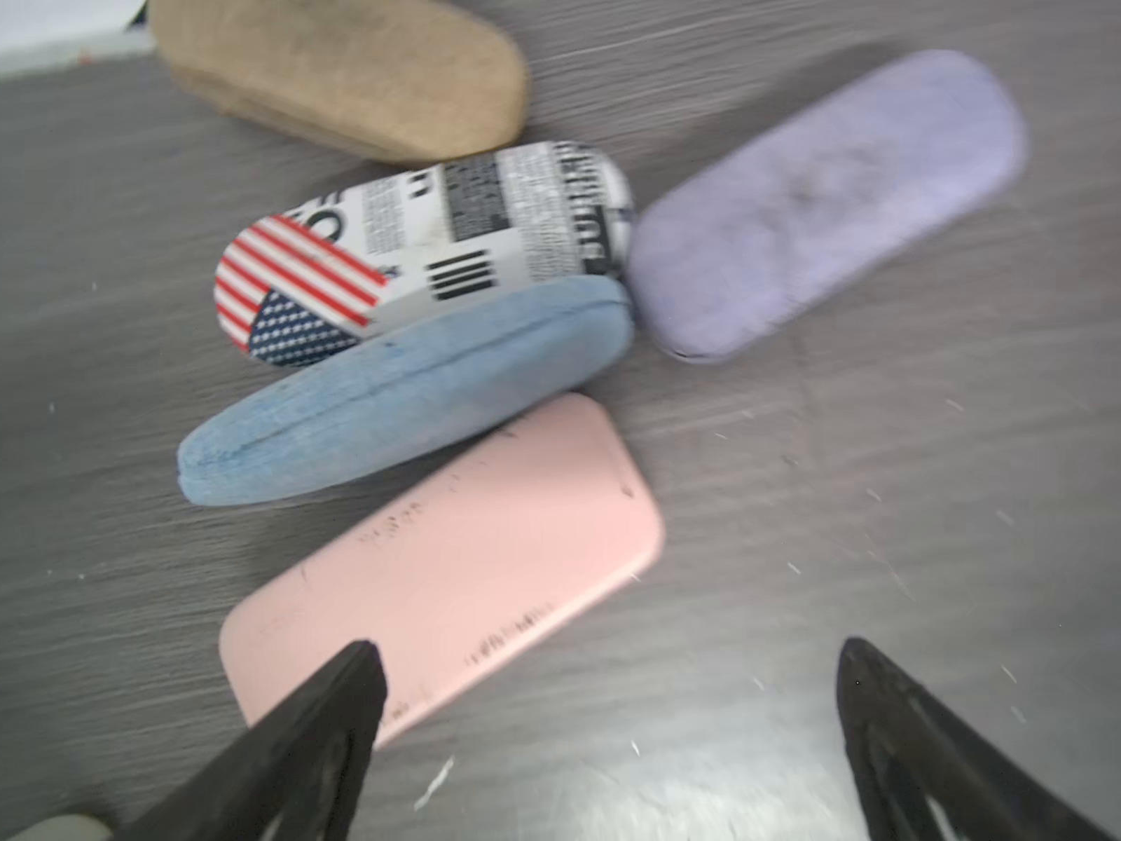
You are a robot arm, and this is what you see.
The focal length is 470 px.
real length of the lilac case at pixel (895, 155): 0.156 m
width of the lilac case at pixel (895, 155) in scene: 0.057 m
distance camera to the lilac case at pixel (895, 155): 0.169 m
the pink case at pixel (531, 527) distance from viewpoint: 0.163 m
